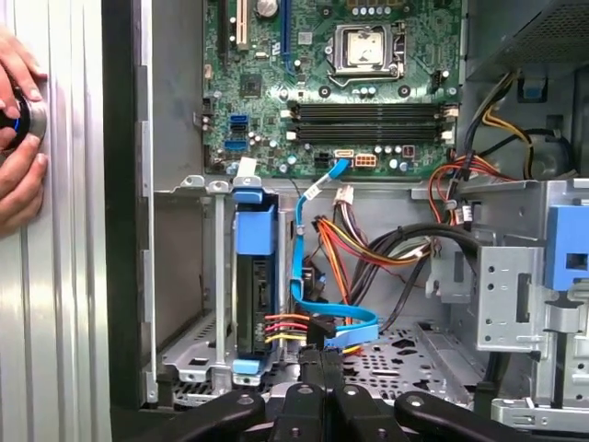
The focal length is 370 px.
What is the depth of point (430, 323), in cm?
36.9
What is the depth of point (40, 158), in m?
0.391
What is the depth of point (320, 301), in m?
0.368
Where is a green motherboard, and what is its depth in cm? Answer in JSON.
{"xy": [316, 82], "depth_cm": 35.3}
